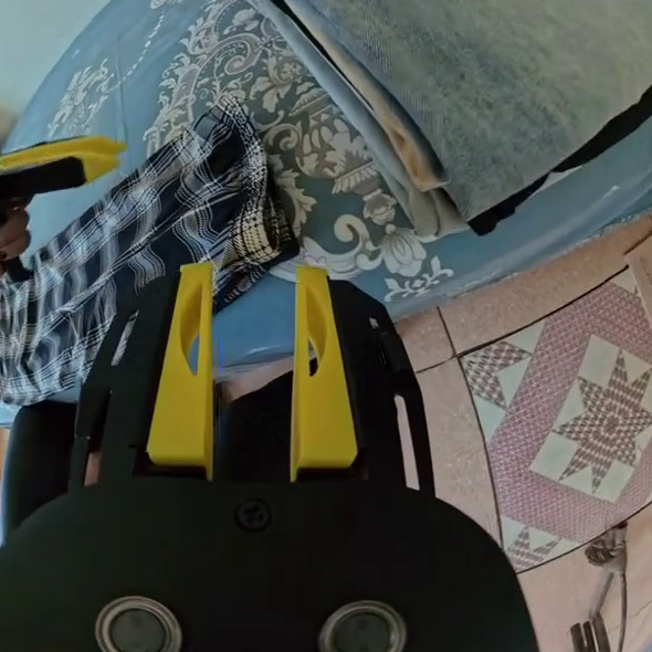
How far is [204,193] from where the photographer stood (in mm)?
189

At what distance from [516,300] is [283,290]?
540 mm

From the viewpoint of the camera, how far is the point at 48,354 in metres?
0.268

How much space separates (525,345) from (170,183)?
25.11 inches

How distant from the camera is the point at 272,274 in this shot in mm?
191

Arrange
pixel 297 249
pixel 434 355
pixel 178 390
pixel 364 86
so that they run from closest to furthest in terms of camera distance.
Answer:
1. pixel 178 390
2. pixel 364 86
3. pixel 297 249
4. pixel 434 355

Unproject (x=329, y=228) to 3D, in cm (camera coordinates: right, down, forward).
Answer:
(0.3, -5.6, 17.6)

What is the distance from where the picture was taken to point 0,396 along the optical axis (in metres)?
0.335

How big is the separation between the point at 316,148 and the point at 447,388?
543mm

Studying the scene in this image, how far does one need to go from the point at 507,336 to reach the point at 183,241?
0.592 m

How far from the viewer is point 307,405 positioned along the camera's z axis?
0.074 m

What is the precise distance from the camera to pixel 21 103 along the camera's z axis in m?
0.423

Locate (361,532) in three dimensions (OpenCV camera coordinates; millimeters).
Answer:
(8, 37, 51)

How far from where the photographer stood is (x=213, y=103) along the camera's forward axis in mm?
212

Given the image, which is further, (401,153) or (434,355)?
(434,355)

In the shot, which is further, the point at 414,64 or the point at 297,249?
the point at 297,249

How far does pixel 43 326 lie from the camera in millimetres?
280

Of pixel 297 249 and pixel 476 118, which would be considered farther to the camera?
pixel 297 249

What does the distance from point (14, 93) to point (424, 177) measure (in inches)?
41.53

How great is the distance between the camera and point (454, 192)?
86 mm

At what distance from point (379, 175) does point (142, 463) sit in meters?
0.172

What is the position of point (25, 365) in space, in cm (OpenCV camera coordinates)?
(-39.3, 7.2, 28.9)

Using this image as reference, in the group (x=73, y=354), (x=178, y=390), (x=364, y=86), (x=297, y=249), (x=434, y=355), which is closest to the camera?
(x=178, y=390)
